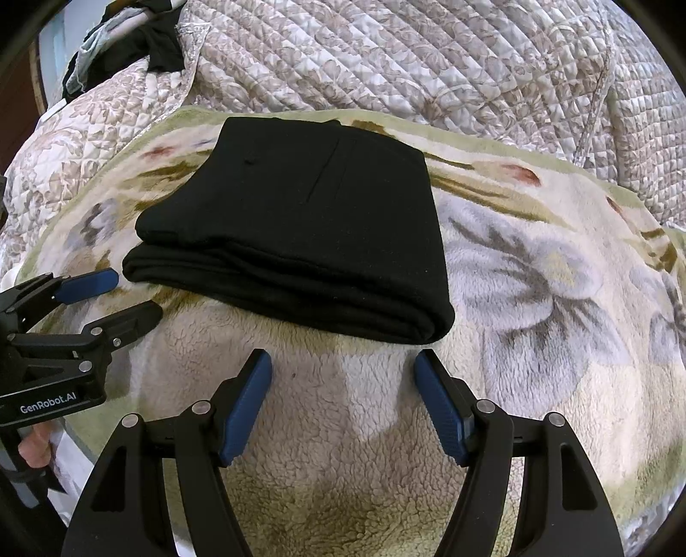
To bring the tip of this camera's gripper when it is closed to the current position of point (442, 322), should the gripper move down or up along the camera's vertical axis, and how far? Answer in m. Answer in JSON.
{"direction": "up", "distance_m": 0.022}

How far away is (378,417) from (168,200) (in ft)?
0.583

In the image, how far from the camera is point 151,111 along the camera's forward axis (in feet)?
1.031

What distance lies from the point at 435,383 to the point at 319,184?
12.6 centimetres

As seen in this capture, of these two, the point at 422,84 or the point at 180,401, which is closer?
the point at 180,401

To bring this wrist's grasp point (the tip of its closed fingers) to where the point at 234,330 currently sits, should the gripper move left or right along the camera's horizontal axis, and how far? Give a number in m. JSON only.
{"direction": "left", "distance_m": 0.054}

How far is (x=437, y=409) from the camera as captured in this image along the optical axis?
0.266ft

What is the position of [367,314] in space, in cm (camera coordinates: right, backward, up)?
(1.1, -11.4, -1.2)

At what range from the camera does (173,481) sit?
0.074 meters

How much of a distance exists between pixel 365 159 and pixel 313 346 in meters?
0.136

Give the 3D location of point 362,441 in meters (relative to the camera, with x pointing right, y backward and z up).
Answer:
(0.009, -0.093, -0.062)

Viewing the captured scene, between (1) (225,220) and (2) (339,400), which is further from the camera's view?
(1) (225,220)

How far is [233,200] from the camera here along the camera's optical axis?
0.140 metres

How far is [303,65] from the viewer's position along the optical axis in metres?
0.321

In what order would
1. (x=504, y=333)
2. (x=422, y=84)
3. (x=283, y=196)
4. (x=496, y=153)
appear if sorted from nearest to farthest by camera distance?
(x=504, y=333), (x=283, y=196), (x=496, y=153), (x=422, y=84)

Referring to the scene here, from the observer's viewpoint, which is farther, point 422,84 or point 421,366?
point 422,84

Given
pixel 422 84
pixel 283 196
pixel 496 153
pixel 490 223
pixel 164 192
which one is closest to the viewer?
pixel 283 196

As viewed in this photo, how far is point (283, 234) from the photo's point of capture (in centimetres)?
11.9

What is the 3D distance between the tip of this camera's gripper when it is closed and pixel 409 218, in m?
0.083

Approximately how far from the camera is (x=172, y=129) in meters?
0.333

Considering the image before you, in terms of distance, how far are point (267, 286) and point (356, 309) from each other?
1.74 inches

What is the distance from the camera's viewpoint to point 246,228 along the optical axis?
0.398ft

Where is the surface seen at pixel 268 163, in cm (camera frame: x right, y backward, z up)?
(-5.1, -16.7, 8.8)

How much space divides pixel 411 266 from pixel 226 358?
96 millimetres

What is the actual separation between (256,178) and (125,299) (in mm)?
124

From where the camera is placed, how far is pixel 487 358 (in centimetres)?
11.4

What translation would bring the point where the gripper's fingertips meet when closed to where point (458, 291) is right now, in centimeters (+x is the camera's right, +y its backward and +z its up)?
(6.6, -1.1, 3.4)
